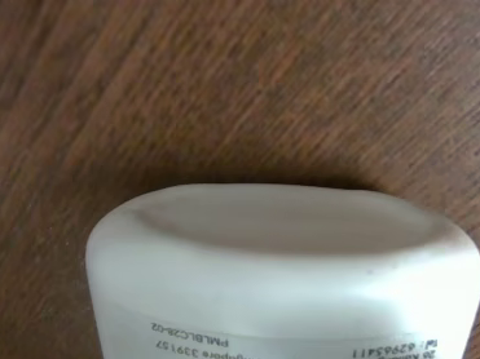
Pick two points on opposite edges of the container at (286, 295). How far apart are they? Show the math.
Actual size ≈ 5.8 cm
Edge pixels: (97, 324), (471, 324)
Size in pixels = 471 − 97 = 374 px
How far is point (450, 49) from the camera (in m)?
0.07
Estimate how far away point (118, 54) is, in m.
0.07
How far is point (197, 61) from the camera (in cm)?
7.2
